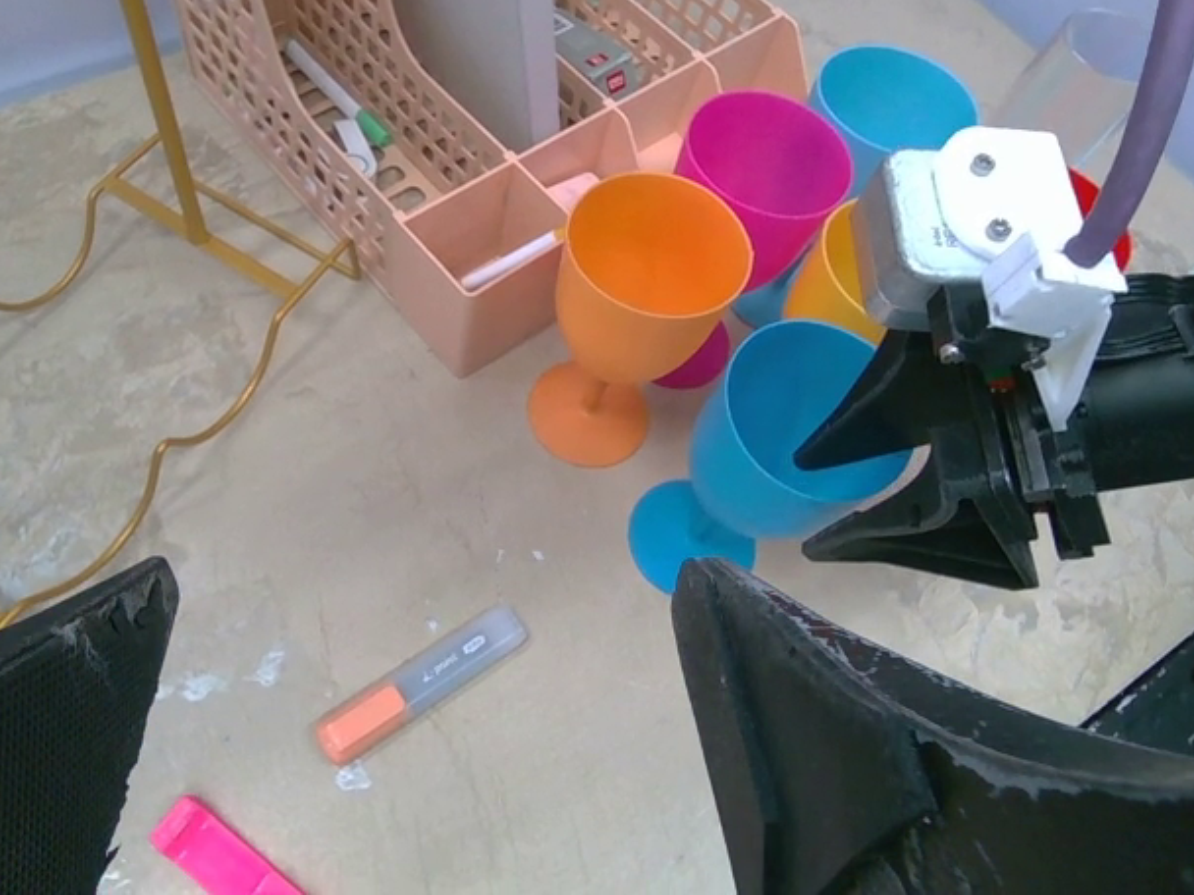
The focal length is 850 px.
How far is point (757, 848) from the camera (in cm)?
11.3
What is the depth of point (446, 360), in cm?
52.1
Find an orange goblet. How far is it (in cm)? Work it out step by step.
Position in the image: (654, 265)
Opposite edges: (558, 274), (687, 358)
Apparent size = sqrt((687 - 558)**2 + (358 - 274)**2) = 154 px
Real size ~ 7.2 cm
Depth = focal length * real size / apparent size = 850 * 7.2 / 154 = 39.7 cm
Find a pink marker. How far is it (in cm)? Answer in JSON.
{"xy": [193, 837], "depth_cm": 38.9}
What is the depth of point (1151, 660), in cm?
48.1
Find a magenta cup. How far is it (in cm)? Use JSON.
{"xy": [764, 154], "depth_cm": 44.3}
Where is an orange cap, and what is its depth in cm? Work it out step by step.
Position in the image: (372, 717)
Opposite edges: (322, 748), (403, 697)
Apparent size = sqrt((403 - 322)**2 + (748 - 697)**2) = 96 px
Real size ~ 4.6 cm
Depth = focal length * real size / apparent size = 850 * 4.6 / 96 = 40.7 cm
